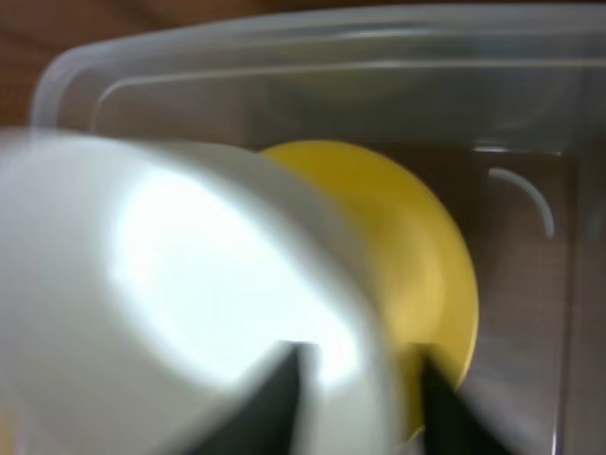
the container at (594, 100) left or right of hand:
Right.
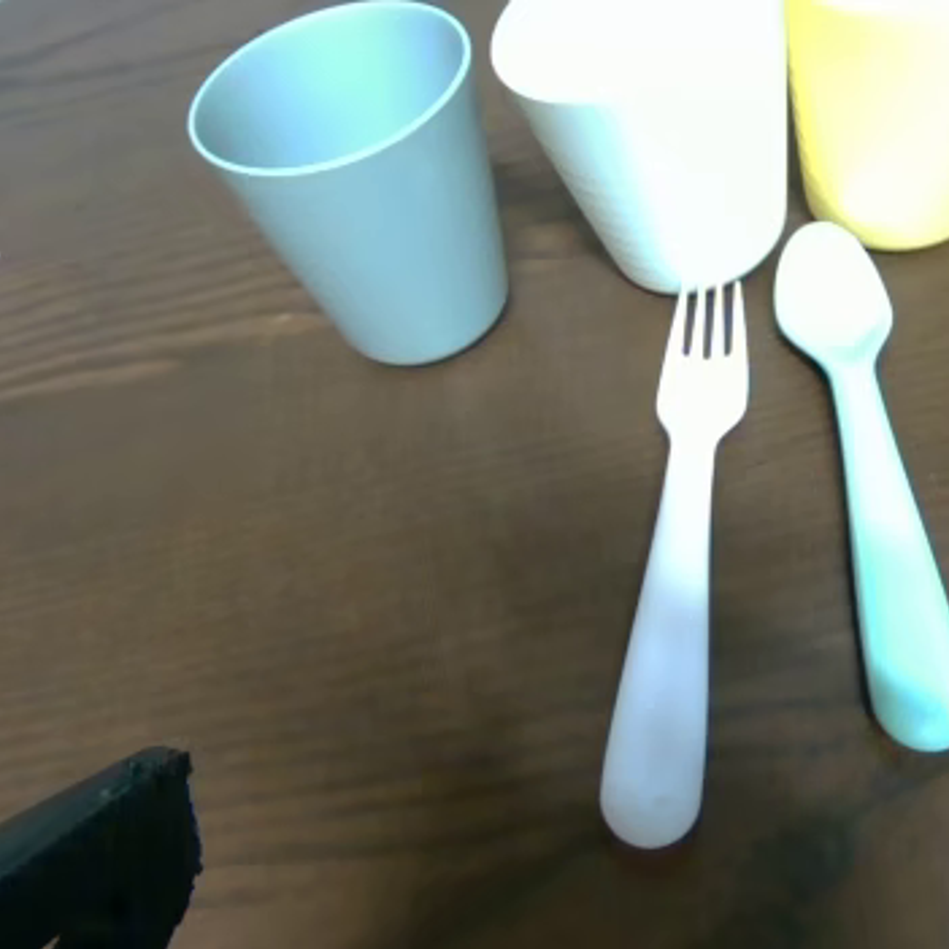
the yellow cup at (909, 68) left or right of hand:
Right.
